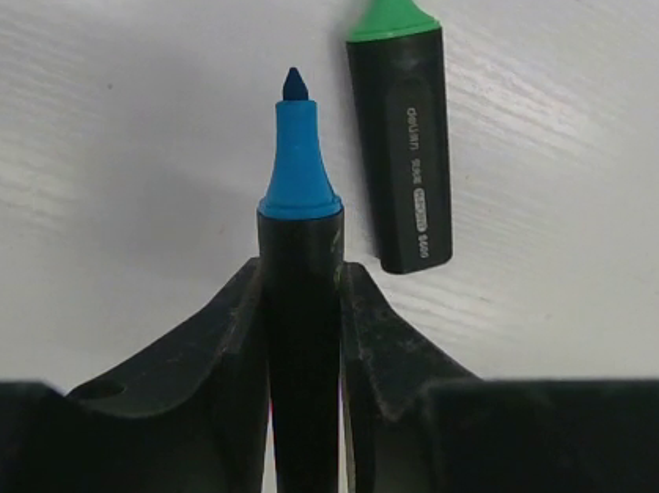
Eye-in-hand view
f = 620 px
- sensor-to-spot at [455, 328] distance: 21.6 centimeters
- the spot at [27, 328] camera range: 18.0 centimeters
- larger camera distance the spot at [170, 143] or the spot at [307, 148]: the spot at [170, 143]
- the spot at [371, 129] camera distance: 16.8 centimeters
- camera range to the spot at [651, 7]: 19.1 centimeters
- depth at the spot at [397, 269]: 18.7 centimeters
